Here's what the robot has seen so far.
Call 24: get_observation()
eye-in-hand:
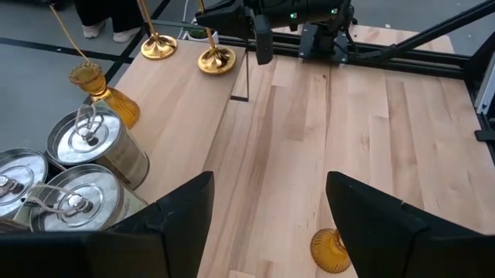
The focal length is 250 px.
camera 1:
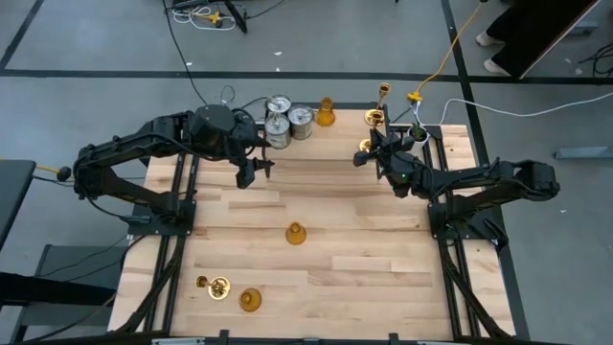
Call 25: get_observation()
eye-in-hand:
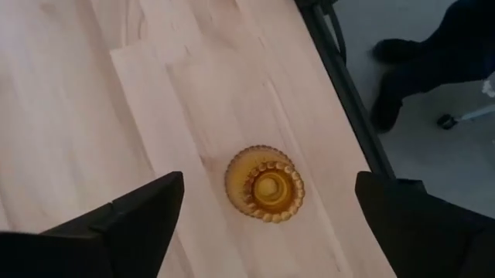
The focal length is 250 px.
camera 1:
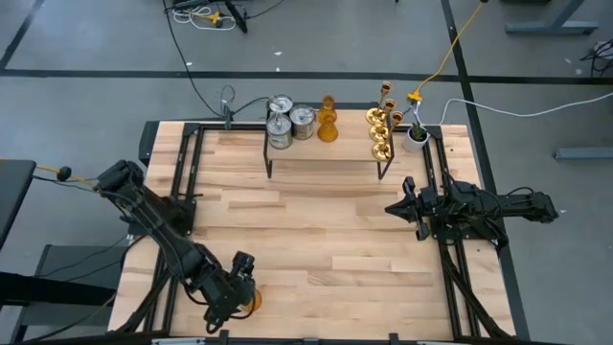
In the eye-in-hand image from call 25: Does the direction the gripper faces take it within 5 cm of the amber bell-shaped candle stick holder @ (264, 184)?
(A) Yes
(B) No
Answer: (A)
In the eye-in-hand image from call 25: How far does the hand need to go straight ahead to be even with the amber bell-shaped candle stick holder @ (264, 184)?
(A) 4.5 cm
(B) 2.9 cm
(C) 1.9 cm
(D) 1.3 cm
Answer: (A)
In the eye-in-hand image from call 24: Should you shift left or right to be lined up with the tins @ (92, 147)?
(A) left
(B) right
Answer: (A)
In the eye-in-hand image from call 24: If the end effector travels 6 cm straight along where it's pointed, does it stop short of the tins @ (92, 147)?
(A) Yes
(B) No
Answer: (A)
